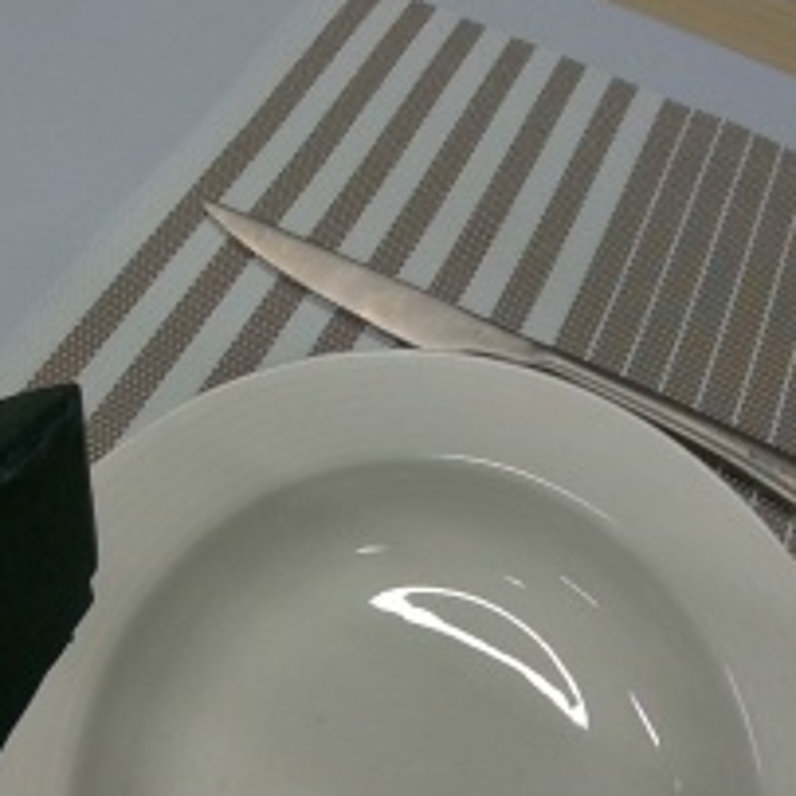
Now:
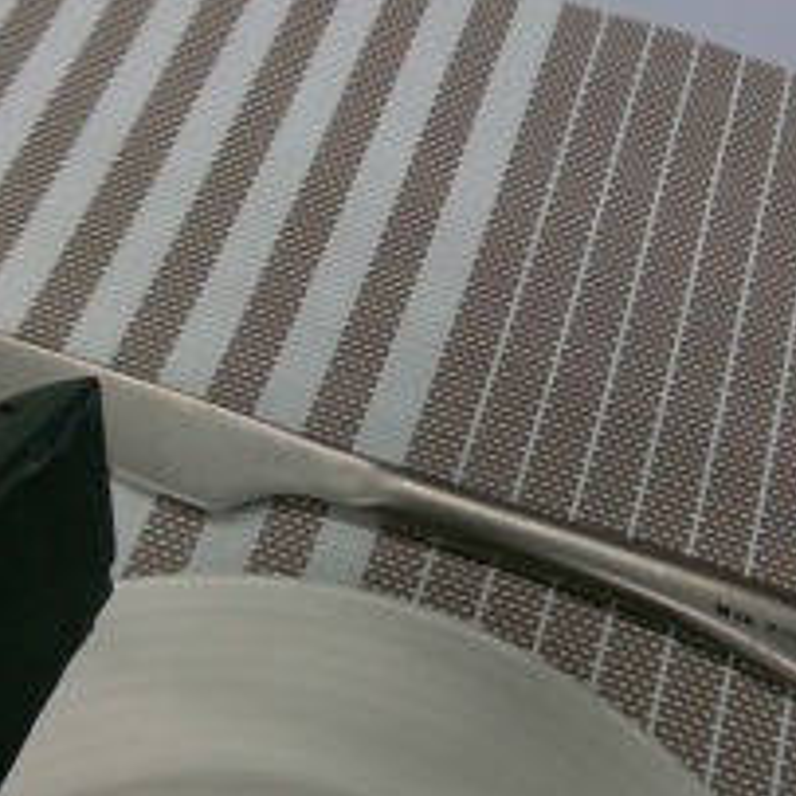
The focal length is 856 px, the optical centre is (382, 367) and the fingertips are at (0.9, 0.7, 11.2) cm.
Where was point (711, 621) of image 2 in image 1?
[744, 466]
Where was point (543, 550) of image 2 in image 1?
[638, 408]
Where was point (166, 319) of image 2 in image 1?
[402, 246]
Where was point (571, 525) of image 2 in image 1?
[657, 396]
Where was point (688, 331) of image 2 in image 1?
[736, 303]
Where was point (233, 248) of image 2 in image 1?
[444, 213]
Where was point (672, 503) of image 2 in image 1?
[722, 399]
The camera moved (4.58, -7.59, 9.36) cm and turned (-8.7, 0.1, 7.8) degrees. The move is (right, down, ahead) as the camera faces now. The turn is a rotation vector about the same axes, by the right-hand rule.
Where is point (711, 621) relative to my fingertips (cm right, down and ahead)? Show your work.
Match in image 1: (744, 466)
Lens distortion: small
Without the rotation = (744, 466) rotated by (8.7, -0.1, -7.8) degrees = (743, 286)
Parallax in y = 286 - 621 = -335 px
Pixels from centre = 286 - 367 = -81 px
Depth = (focal length * move down - pixels from centre * move ahead) / parallax = (856 * (-7.59) - (-81) * 9.36) / (-335) = (-6497.04 - (-758.16)) / (-335) = -5738.88 / (-335) = 17.1 cm
Right of the camera = (x - centre x) * depth / focal length = (711 - 382) * 17.1 / 856 = 6.6 cm
Down from the camera = (y - centre y) * depth / focal length = (621 - 367) * 17.1 / 856 = 5.1 cm
Offset = (right, down, depth) - fingertips = (6.6, 5.1, 17.1) - (0.9, 0.7, 11.2) = (5.7, 4.4, 5.9) cm
Between the fingers? no
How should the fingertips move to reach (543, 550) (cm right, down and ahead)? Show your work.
Match in image 1: (638, 408)
Lens distortion: small
Without the rotation = (638, 408) rotated by (8.7, -0.1, -7.8) degrees = (633, 243)
Parallax in y = 243 - 550 = -307 px
Pixels from centre = 243 - 367 = -124 px
Depth = (focal length * move down - pixels from centre * move ahead) / parallax = (856 * (-7.59) - (-124) * 9.36) / (-307) = (-6497.04 - (-1160.64)) / (-307) = -5336.4 / (-307) = 17.4 cm
Right of the camera = (x - centre x) * depth / focal length = (543 - 382) * 17.4 / 856 = 3.3 cm
Down from the camera = (y - centre y) * depth / focal length = (550 - 367) * 17.4 / 856 = 3.7 cm
Offset = (right, down, depth) - fingertips = (3.3, 3.7, 17.4) - (0.9, 0.7, 11.2) = (2.4, 3.0, 6.2) cm
Between the fingers? no
